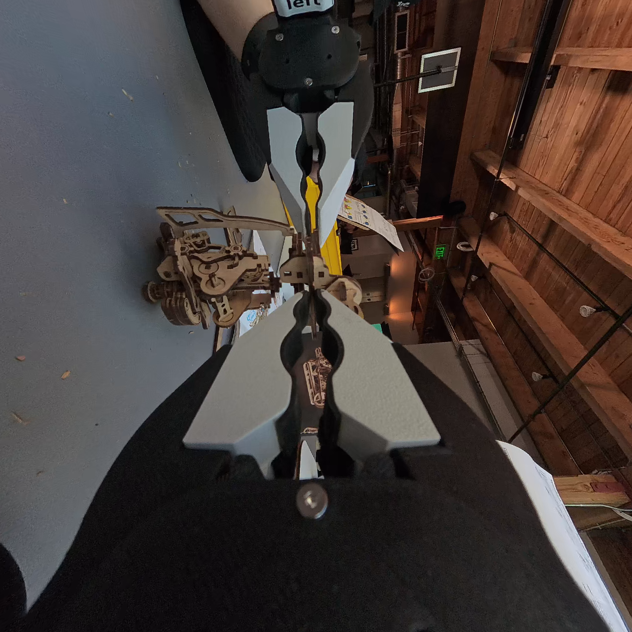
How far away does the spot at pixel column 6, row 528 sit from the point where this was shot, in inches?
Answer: Looks like 3.5 inches.
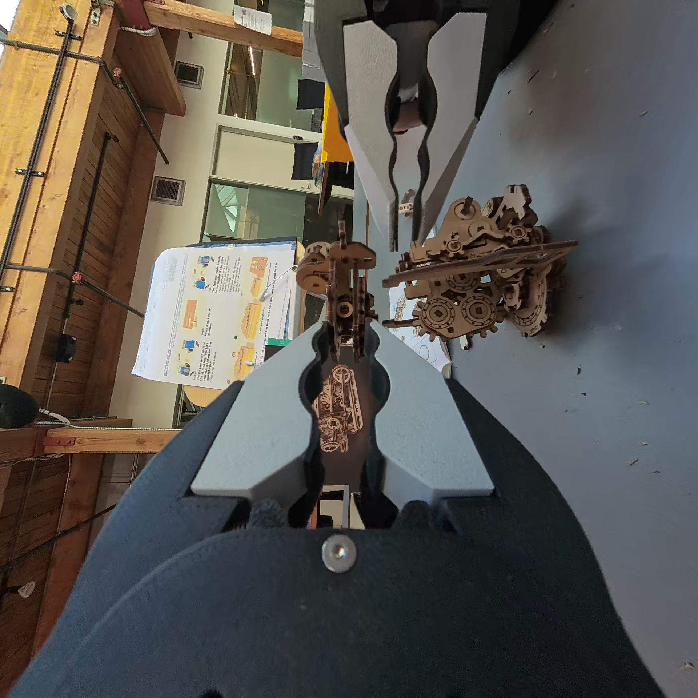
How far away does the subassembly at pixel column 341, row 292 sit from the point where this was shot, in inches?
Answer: Looks like 6.1 inches.
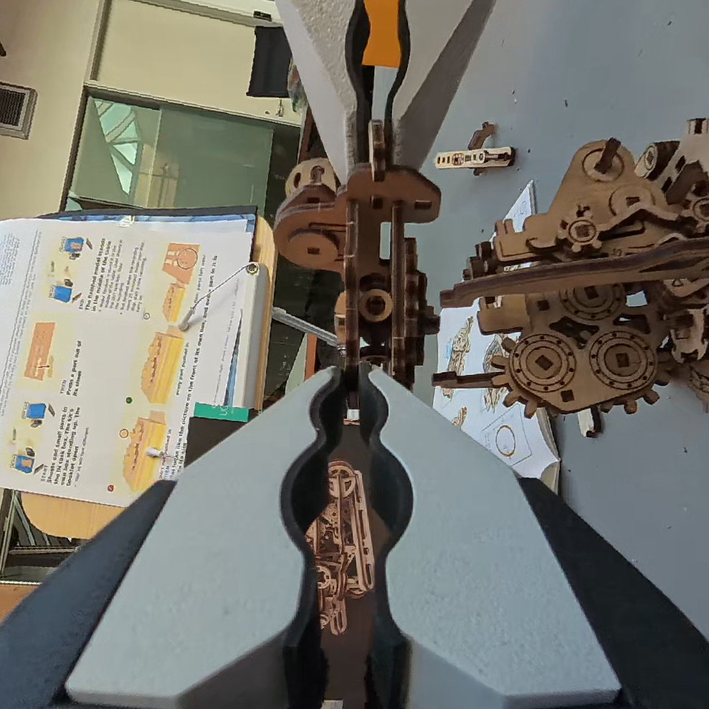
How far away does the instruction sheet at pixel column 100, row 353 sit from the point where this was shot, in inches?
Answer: Looks like 22.9 inches.
